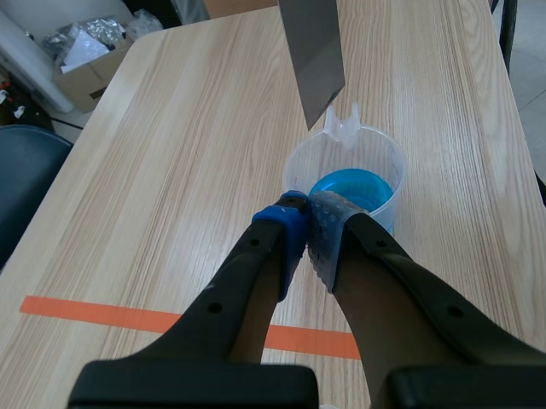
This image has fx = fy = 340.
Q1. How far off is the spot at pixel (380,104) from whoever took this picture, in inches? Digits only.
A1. 15.6

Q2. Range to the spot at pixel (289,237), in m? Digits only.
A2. 0.105

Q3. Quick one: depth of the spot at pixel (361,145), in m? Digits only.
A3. 0.283

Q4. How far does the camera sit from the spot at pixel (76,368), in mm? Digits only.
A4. 326

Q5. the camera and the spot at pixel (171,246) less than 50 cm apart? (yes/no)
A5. yes

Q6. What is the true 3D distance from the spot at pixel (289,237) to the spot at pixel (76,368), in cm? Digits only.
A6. 33.2

